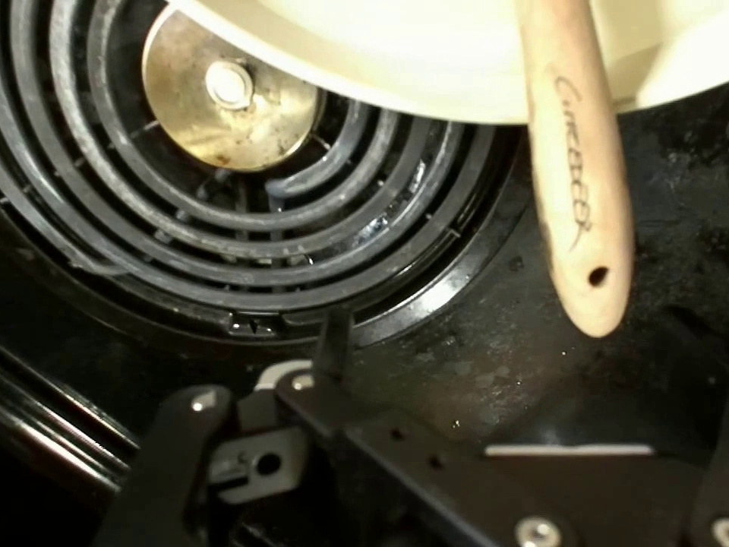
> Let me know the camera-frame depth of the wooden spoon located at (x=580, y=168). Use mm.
About 123 mm
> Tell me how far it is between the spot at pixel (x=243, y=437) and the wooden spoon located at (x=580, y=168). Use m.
About 0.092 m
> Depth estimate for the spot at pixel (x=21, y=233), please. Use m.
About 0.227 m
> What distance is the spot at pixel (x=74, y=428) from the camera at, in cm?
About 26.3 cm
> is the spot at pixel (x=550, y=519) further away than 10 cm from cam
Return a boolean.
False
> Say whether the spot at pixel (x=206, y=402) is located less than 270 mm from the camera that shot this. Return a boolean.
True
